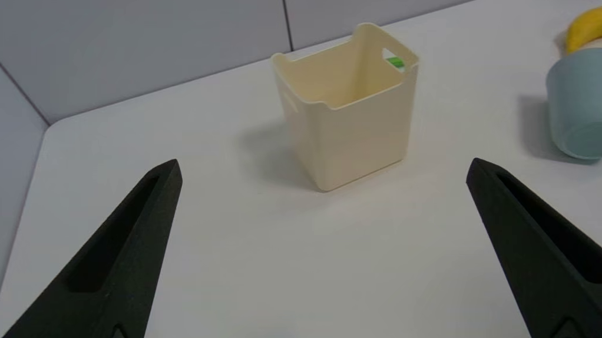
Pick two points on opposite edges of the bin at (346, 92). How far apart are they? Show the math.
Actual span ≈ 13.9 cm
Opposite edges: (336, 46), (379, 168)
Apparent span = sqrt((379 - 336)^2 + (168 - 46)^2) = 129 px
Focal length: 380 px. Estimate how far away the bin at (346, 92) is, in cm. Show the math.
Depth = focal length * actual span / apparent span = 380 * 13.9 / 129 = 40.9 cm
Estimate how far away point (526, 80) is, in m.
0.490
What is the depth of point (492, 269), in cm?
32.6
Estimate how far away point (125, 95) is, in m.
0.597
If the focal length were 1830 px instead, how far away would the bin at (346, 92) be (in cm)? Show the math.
Depth = focal length * actual span / apparent span = 1830 * 13.9 / 129 = 197.2 cm
